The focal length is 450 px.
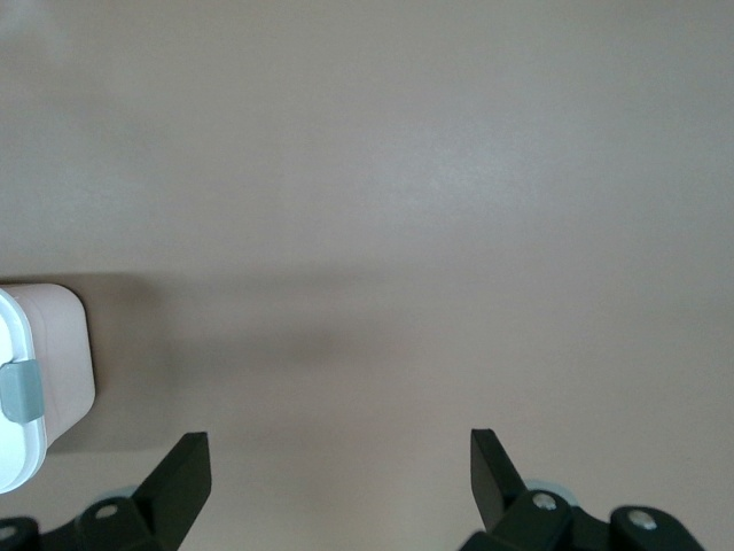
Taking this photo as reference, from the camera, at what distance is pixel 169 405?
626 mm

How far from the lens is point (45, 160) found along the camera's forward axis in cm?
58.4

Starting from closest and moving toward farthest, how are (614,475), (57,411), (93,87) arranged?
(57,411)
(93,87)
(614,475)

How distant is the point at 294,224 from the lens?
586 mm

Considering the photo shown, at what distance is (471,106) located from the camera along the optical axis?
1.832 feet

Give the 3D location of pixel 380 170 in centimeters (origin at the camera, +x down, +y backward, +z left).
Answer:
(-13.8, -57.3, -1.3)

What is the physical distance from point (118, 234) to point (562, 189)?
0.59m

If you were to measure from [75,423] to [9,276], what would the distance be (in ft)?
0.73

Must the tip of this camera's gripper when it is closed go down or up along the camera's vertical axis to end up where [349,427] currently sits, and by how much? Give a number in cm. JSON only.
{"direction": "down", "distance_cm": 15.1}

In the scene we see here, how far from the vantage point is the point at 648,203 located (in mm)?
567

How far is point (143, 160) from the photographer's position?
22.85 inches

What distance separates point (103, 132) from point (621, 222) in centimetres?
68.5

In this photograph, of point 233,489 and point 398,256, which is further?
point 233,489

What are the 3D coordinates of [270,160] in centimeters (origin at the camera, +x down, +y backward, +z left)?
(-15.2, -57.5, 12.9)

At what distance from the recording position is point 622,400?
0.60 meters

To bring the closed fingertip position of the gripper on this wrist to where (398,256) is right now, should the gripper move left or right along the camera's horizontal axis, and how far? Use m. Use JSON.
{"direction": "right", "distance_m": 0.049}

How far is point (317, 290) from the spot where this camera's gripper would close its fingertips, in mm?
439

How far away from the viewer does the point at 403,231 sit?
0.58 meters

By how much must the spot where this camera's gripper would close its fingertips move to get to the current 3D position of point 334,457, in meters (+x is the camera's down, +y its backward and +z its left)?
(0.196, -0.465, 0.039)

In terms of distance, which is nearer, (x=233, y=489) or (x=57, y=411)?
(x=57, y=411)

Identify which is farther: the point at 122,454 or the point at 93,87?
the point at 122,454

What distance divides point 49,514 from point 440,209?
72.4 cm

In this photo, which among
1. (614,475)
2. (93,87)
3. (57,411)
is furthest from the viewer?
(614,475)

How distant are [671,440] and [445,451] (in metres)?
0.31

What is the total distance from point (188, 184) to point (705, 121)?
664 millimetres

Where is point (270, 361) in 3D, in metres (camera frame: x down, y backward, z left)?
(0.115, -0.612, 0.137)

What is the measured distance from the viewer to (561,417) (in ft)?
2.00
